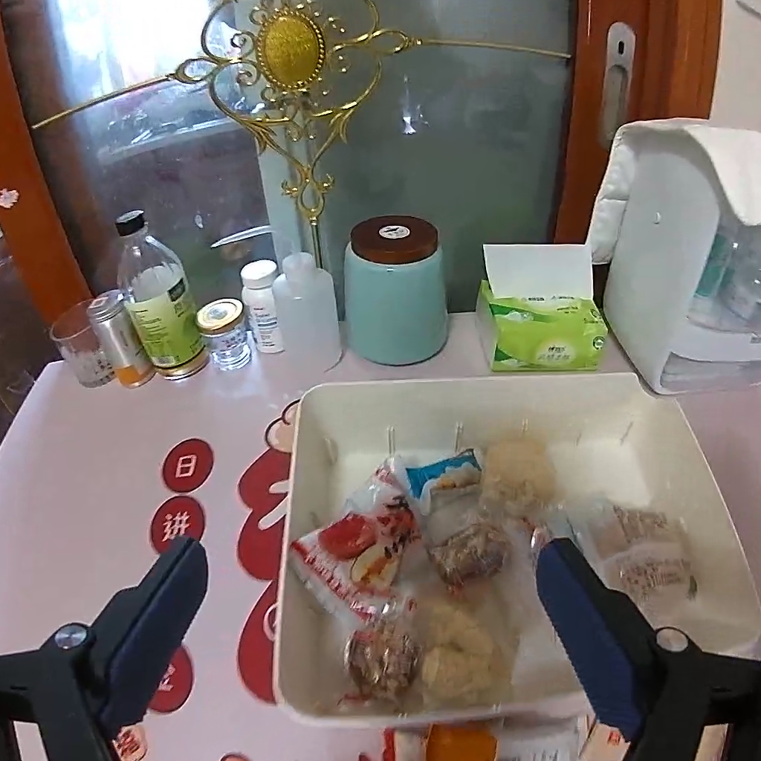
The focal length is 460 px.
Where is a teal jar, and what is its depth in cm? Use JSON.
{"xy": [396, 296], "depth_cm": 42.4}
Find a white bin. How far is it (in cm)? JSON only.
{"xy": [704, 482], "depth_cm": 27.8}
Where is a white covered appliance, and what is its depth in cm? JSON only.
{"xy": [719, 289], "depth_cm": 34.7}
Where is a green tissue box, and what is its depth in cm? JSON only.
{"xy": [541, 326], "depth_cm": 43.2}
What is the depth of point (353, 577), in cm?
28.7
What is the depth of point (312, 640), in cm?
27.5
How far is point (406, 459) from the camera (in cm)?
40.6
